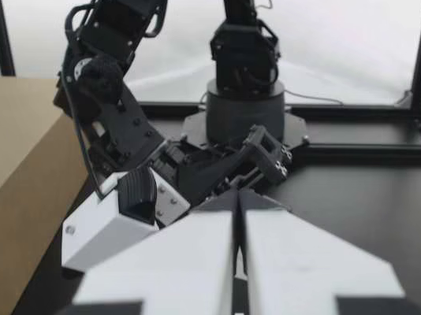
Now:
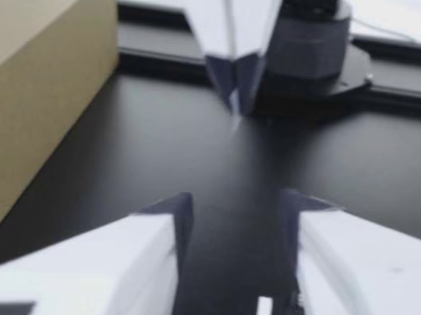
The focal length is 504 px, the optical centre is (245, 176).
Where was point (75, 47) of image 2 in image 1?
[69, 146]
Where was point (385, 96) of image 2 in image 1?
[322, 150]
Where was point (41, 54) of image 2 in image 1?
[46, 155]
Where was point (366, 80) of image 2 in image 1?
[304, 140]
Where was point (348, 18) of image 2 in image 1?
[282, 93]
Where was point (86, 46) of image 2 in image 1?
[76, 144]
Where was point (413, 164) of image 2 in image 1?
[349, 200]
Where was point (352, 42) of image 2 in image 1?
[290, 111]
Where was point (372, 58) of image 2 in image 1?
[307, 122]
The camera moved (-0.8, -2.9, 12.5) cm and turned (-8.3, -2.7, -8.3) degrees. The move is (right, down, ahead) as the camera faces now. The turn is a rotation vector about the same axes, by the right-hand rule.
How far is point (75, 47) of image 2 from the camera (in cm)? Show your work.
Match in image 1: (69, 146)
Lens distortion: small
Corrected for the turn = (69, 146) rotated by (8.3, 2.7, 8.3) degrees = (103, 49)
Disparity in x = 103 - 75 = 28 px
Pixels from centre = 103 - 245 = -142 px
Depth = (focal length · move right - pixels from centre · move ahead) / disparity = (504 · (-0.8) - (-142) · 12.5) / 28 = (-403.2 - (-1775)) / 28 = 1371.8 / 28 = 49.0 cm
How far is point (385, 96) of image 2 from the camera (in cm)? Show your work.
Match in image 1: (322, 150)
Lens distortion: small
Corrected for the turn = (322, 150) rotated by (8.3, 2.7, 8.3) degrees = (356, 89)
Disparity in x = 356 - 385 = -29 px
Pixels from centre = 356 - 245 = 111 px
Depth = (focal length · move right - pixels from centre · move ahead) / disparity = (504 · (-0.8) - 111 · 12.5) / (-29) = (-403.2 - 1387.5) / (-29) = -1790.7 / (-29) = 61.7 cm
